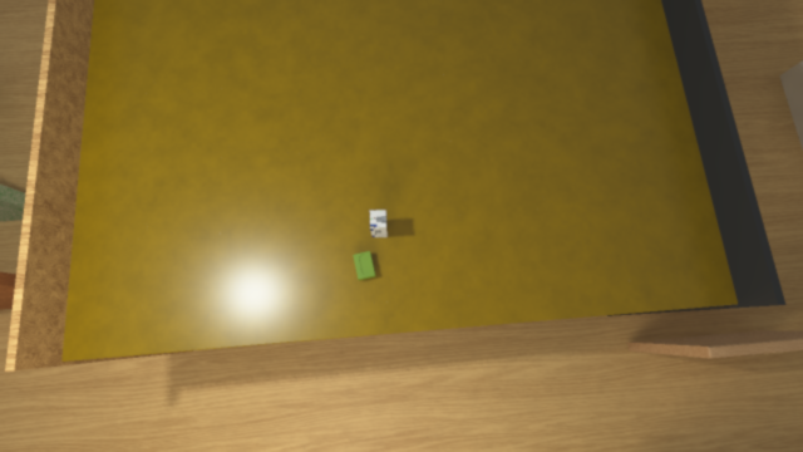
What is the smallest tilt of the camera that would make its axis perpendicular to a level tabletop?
13 degrees
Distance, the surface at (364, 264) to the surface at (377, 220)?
13.9cm
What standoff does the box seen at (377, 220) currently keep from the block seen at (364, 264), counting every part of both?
4.3cm
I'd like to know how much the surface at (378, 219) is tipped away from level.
0 degrees
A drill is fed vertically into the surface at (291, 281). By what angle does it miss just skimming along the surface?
90 degrees
